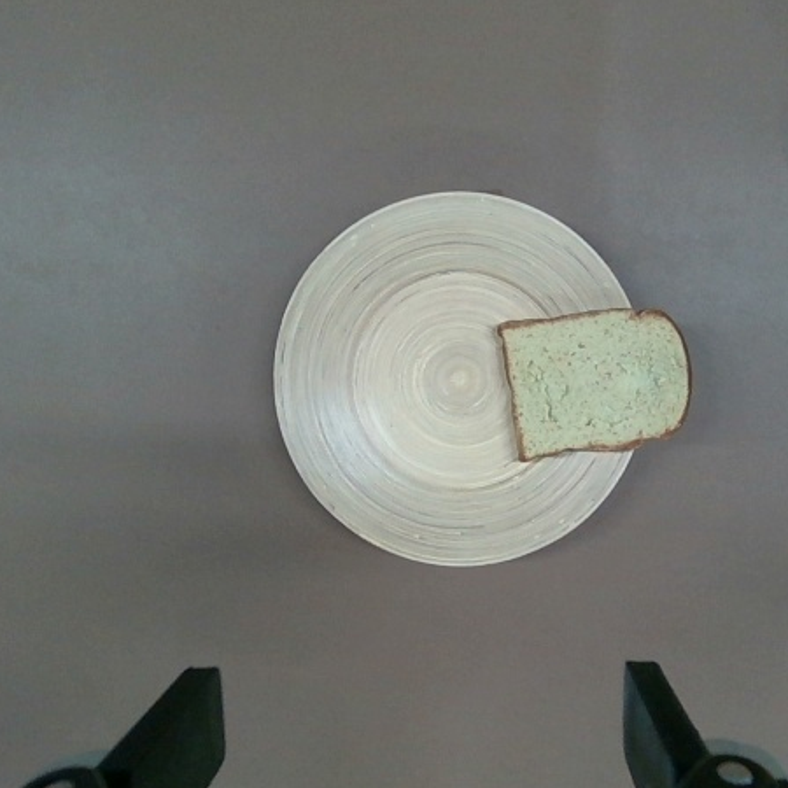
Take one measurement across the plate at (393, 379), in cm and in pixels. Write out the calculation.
Real span ≈ 30.3 cm
Edges: (447, 193), (455, 566)
Span in pixels = √((455 − 447)² + (566 − 193)²) = 373 px
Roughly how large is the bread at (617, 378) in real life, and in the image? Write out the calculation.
Real span ≈ 14.1 cm
Edges: (510, 392), (691, 370)
Span in pixels = √((691 − 510)² + (392 − 370)²) = 182 px
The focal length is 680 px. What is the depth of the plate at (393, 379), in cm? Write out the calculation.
Depth = focal length × real span ÷ span in pixels = 680 × 30.3 ÷ 373 = 55.2 cm
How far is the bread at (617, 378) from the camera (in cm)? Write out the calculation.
Depth = focal length × real span ÷ span in pixels = 680 × 14.1 ÷ 182 = 52.7 cm
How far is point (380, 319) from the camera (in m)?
0.564
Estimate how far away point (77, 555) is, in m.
0.609
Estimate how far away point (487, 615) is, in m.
0.610
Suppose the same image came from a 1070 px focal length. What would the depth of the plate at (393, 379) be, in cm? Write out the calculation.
Depth = focal length × real span ÷ span in pixels = 1070 × 30.3 ÷ 373 = 86.9 cm
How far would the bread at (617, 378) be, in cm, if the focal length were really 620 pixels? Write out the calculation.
Depth = focal length × real span ÷ span in pixels = 620 × 14.1 ÷ 182 = 48.0 cm
